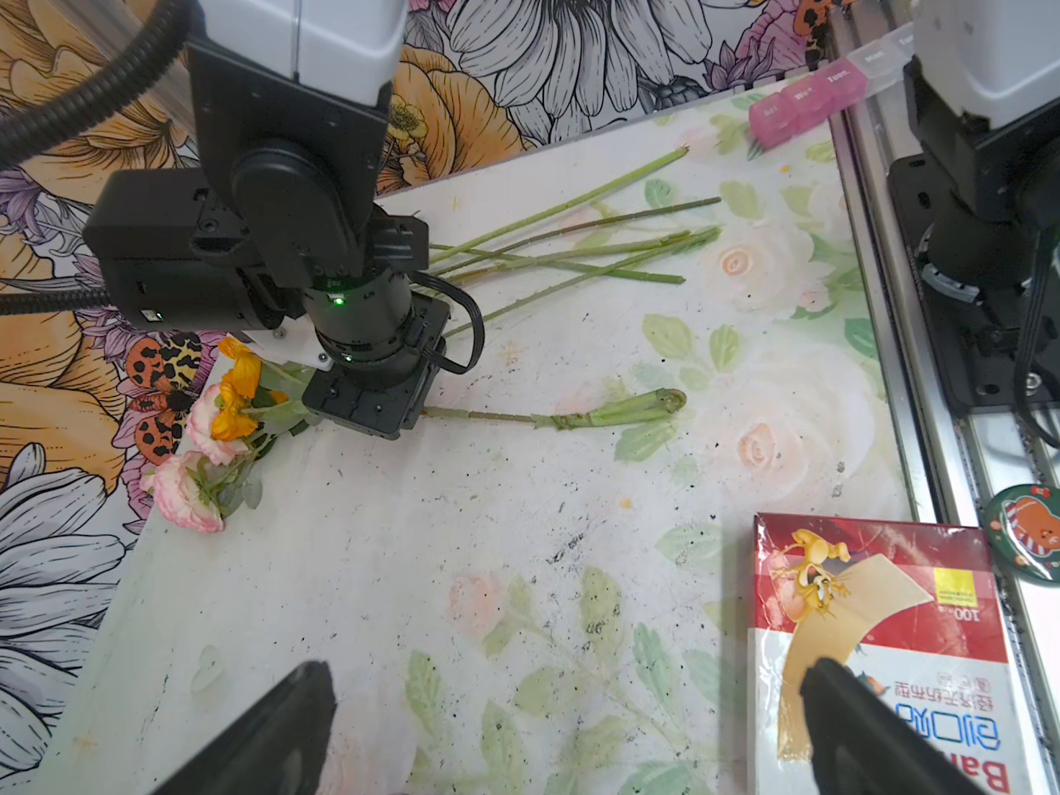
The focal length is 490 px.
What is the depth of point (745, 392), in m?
0.347
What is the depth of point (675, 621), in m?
0.301
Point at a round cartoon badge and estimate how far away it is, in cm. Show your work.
Position in the image: (1049, 536)
Opposite edges: (1035, 577), (1058, 489)
Size in pixels = sqrt((1058 - 1035)**2 + (577 - 489)**2) = 91 px
Physical size ~ 4.7 cm
Depth = focal length * physical size / size in pixels = 490 * 4.7 / 91 = 25.3 cm
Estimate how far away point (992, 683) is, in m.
0.209
